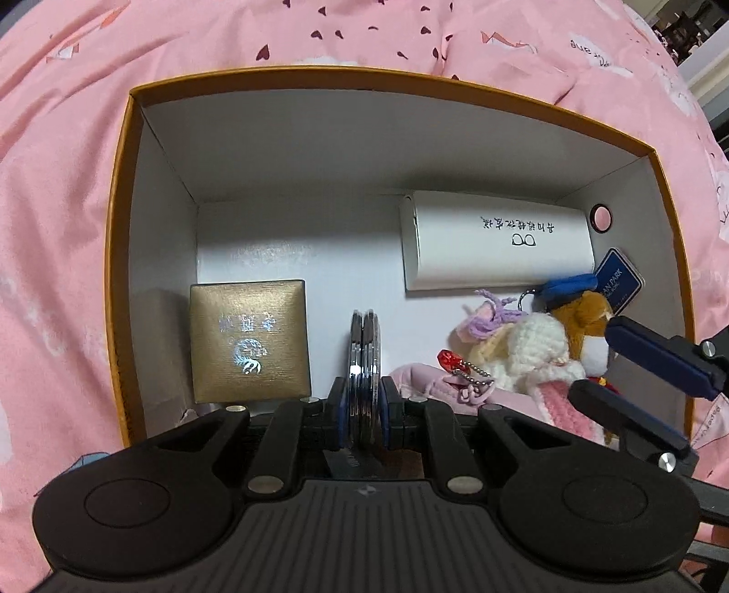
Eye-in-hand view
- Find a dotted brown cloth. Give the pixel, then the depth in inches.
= not in the image
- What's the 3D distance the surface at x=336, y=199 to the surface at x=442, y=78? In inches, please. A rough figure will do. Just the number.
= 5
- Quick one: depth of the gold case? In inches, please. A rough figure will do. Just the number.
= 6
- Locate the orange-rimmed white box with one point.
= x=119, y=237
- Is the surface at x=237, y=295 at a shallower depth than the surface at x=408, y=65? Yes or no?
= yes
